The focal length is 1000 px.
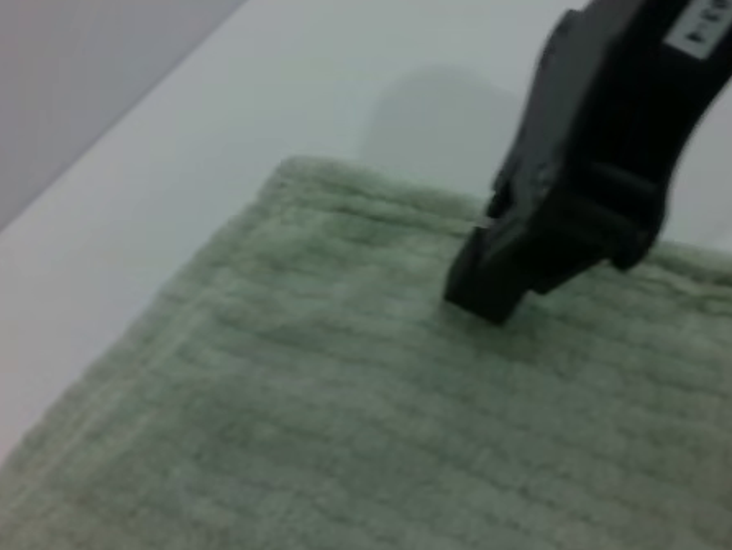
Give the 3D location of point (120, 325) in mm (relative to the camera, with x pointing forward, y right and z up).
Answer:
(323, -80, -17)

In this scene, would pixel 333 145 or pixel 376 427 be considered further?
pixel 333 145

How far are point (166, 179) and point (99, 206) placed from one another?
27mm

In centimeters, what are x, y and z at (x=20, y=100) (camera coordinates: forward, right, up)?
(36.9, -12.9, 6.5)

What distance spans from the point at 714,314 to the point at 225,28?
263mm

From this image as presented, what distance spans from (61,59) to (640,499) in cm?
26.5

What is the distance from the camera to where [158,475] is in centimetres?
27.3

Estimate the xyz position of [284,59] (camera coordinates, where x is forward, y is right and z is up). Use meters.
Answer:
(0.417, -0.034, 0.091)

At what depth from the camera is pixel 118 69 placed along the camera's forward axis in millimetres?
406

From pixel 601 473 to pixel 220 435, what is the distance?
10.2 centimetres

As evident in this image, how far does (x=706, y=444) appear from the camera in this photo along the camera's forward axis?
0.812ft

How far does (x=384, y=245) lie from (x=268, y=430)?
7.3 cm

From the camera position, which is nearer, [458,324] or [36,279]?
[458,324]

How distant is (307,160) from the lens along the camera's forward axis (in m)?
0.348

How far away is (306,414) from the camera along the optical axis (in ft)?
0.908

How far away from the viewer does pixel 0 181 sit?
0.373 metres

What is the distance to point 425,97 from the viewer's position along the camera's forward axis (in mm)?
376

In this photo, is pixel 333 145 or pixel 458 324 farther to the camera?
pixel 333 145

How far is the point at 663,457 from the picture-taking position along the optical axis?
9.75 inches

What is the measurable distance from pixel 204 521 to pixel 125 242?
5.10 inches

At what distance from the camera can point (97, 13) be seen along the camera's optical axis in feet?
1.271
